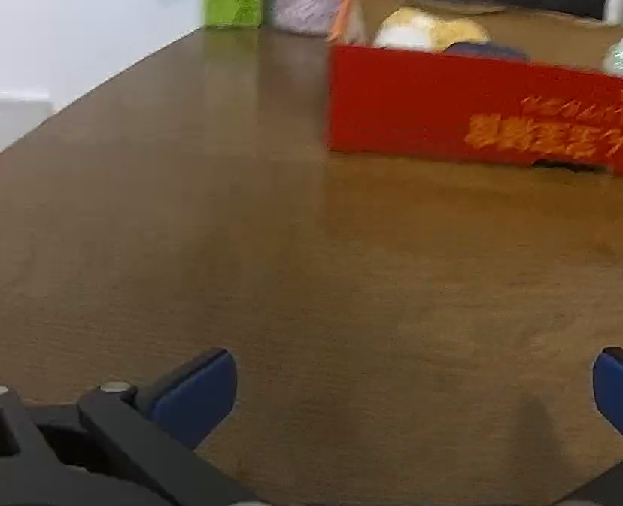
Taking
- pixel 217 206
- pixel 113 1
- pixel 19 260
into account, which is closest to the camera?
pixel 19 260

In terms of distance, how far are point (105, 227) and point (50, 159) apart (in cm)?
11.0

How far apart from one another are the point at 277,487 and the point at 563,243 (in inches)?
7.57

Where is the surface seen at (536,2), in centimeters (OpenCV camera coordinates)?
(24.7, -28.5, 55.5)

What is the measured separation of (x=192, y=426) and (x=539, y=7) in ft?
1.991

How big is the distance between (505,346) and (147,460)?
0.165m

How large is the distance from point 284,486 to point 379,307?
9.2 cm

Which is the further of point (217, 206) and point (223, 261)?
point (217, 206)

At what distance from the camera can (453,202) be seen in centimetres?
30.1

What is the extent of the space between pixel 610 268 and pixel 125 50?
0.794 m

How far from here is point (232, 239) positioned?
0.271 metres

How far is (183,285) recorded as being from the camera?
0.241 metres

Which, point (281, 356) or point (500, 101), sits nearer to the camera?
point (281, 356)

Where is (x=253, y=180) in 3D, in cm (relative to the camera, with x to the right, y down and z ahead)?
(-3.4, -4.1, 32.1)

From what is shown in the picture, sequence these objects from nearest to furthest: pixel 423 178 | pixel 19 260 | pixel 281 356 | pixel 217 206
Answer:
pixel 281 356 < pixel 19 260 < pixel 217 206 < pixel 423 178

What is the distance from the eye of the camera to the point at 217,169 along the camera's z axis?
332 mm

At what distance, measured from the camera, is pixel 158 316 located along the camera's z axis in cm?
22.4

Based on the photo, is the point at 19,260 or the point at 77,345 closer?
the point at 77,345

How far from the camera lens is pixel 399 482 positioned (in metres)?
0.160

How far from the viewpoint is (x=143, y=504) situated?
0.064 m

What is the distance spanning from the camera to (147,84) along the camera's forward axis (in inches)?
18.61

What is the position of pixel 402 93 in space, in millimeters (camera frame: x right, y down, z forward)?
(53, -94, 321)

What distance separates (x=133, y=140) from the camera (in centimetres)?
36.7
